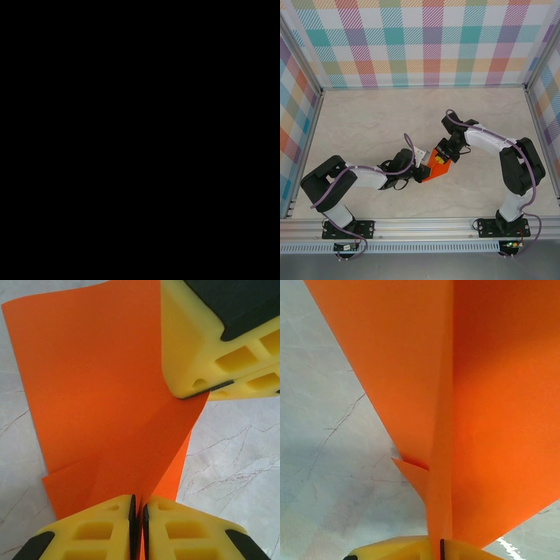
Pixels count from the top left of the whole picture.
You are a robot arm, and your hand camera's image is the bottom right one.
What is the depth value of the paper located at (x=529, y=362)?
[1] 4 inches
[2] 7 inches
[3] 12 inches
1
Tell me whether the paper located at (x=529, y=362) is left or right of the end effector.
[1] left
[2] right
2
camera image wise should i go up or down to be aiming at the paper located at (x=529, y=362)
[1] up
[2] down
1
